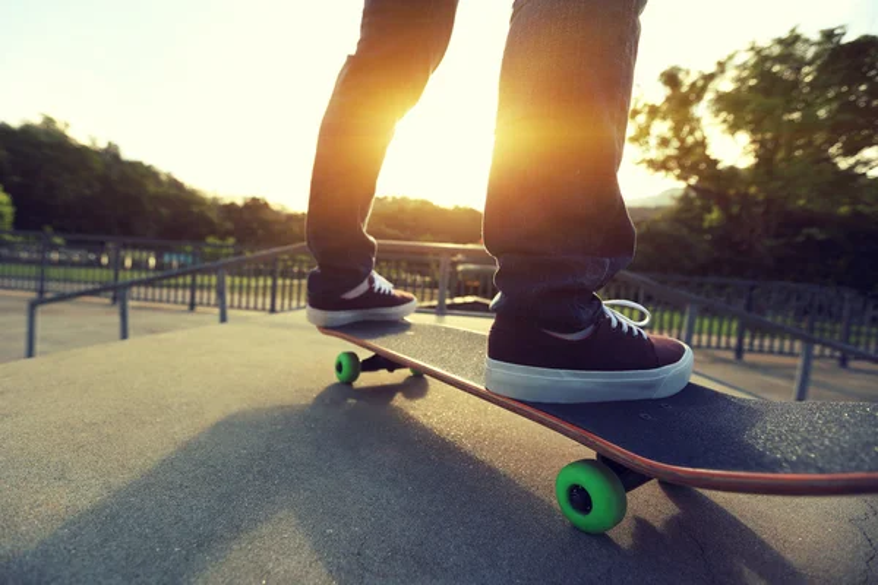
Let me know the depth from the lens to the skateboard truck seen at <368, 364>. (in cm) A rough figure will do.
116 cm.
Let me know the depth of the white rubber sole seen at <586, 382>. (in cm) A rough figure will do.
65 cm.
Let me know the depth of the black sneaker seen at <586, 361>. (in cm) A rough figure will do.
65 cm.
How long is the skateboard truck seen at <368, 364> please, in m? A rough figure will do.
0.18 m.
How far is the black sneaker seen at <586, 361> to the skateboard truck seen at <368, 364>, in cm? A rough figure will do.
61 cm.
